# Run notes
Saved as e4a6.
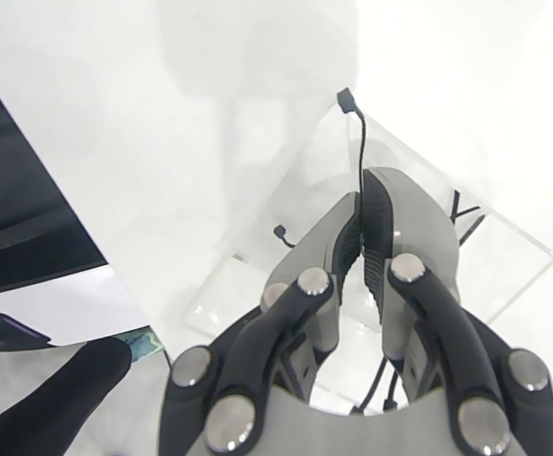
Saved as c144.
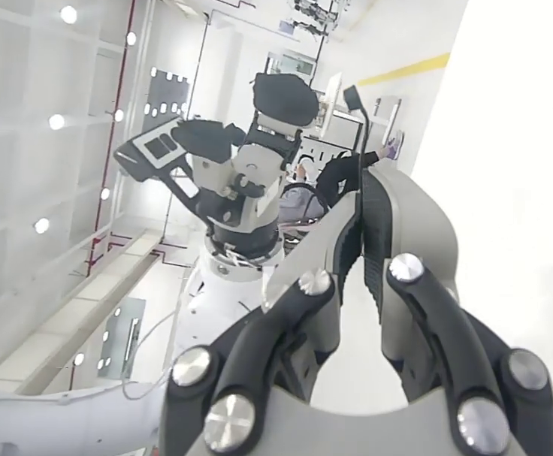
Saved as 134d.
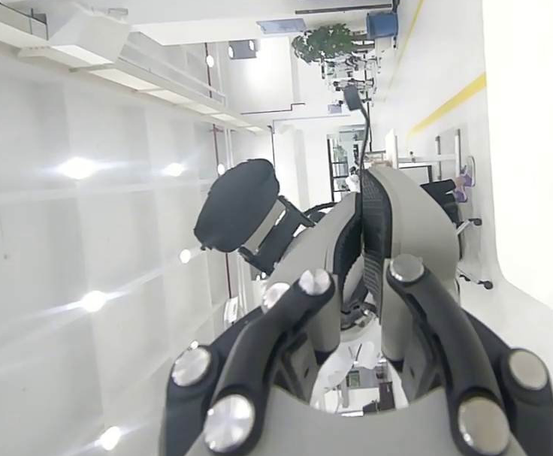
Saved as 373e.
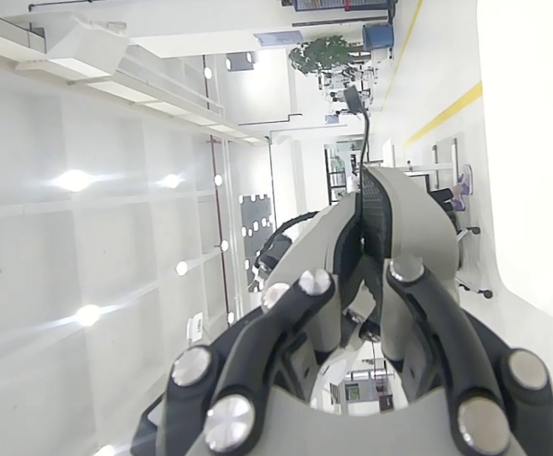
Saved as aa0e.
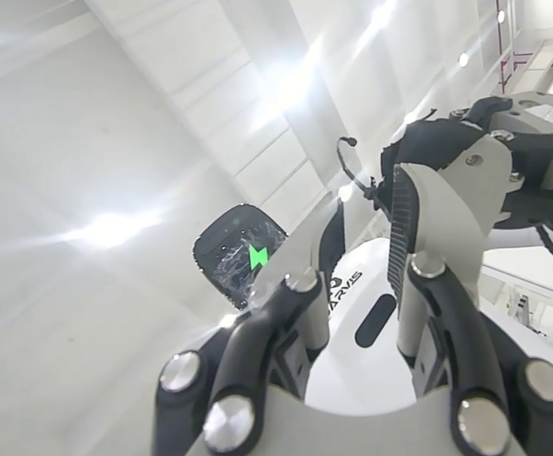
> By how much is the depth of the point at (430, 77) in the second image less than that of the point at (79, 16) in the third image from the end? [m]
2.529 m
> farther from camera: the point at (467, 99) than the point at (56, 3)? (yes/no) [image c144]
no
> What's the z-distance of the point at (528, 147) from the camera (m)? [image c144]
0.342 m
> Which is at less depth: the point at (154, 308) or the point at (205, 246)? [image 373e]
the point at (154, 308)
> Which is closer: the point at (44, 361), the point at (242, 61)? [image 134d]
the point at (44, 361)
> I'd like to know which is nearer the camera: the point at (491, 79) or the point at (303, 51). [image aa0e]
the point at (303, 51)
